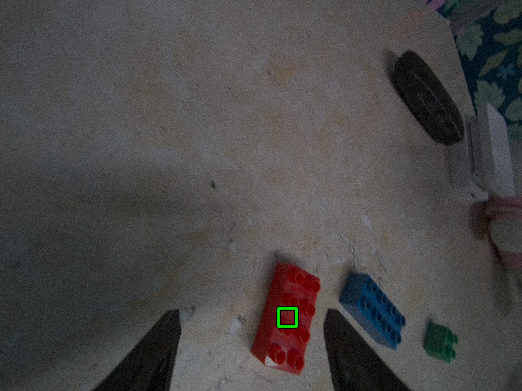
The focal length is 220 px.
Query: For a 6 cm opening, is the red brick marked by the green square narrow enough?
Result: Yep
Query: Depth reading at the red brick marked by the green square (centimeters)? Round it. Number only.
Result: 16
